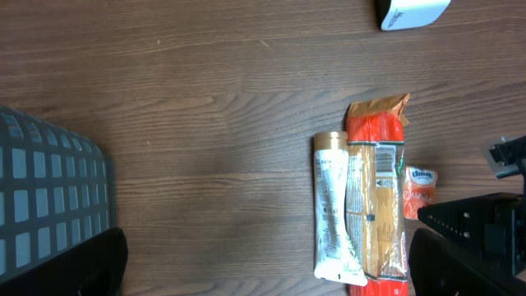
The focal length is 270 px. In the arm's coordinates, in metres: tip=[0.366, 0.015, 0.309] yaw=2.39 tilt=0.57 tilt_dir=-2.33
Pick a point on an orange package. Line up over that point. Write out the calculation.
Orange package: at (421, 178)
Spot straight below the gripper: (261, 194)
Gap right in the image ≈ 0.229 m
Gap up in the image ≈ 0.027 m
Image right, in the arm's axes = (cos(yaw), sin(yaw)) = (cos(2.39), sin(2.39)) = (-0.731, 0.683)
Image up, in the arm's axes = (-sin(yaw), cos(yaw)) = (-0.683, -0.731)
Move = gap right * image right + gap up * image up = 0.229 * (-0.731, 0.683) + 0.027 * (-0.683, -0.731) = (-0.186, 0.137) m
Goal = tip + move = (0.366, 0.015) + (-0.186, 0.137) = (0.180, 0.152) m
Distance to move = sqrt((-0.186)^2 + 0.137^2) = 0.231 m
Lined up before moving (within 0.02 m)? 0.231 >= 0.02, so no
